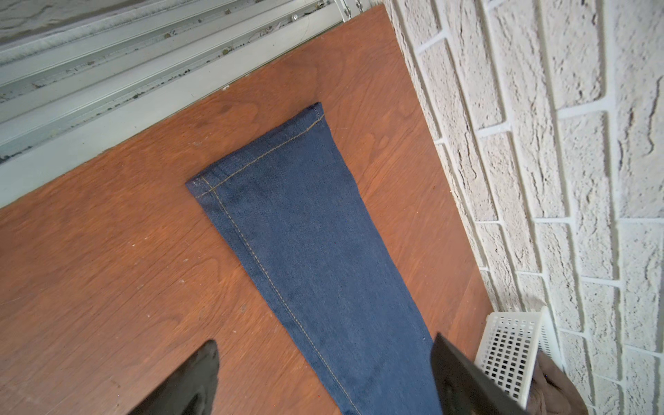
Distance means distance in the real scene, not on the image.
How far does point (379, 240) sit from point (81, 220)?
300 millimetres

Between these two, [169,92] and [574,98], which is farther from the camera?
[574,98]

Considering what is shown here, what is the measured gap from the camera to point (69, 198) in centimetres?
15.4

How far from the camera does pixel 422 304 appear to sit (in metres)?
0.41

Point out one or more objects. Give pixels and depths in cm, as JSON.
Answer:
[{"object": "white perforated basket", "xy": [510, 341], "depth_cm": 49.8}]

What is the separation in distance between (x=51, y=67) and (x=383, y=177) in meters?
0.34

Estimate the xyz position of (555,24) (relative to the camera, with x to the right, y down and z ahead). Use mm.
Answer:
(256, -199, 259)

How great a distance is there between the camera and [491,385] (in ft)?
0.23

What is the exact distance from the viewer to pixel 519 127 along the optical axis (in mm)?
338

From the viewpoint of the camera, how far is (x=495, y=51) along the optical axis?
302mm

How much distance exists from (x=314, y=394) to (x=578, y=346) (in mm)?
652

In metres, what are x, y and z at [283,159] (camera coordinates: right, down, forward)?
(-0.043, -0.054, 0.239)

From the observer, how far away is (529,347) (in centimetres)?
46.4

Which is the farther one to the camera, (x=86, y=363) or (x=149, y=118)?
(x=149, y=118)

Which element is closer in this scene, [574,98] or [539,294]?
[574,98]

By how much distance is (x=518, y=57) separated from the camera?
0.29 meters

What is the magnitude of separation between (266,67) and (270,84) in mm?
15

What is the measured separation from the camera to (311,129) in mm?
256
